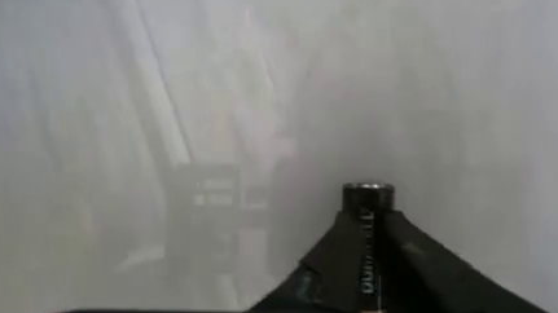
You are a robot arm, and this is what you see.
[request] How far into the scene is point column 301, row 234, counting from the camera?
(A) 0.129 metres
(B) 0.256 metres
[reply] A
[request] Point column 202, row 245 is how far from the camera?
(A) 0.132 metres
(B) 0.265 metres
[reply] A
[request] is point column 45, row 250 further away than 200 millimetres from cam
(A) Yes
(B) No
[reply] B
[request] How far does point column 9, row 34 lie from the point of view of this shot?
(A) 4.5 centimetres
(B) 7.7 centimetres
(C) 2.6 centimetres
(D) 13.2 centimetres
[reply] D
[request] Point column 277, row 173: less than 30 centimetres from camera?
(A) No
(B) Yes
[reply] B
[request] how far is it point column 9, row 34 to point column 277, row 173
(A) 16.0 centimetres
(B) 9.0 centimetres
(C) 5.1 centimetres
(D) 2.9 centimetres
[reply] B
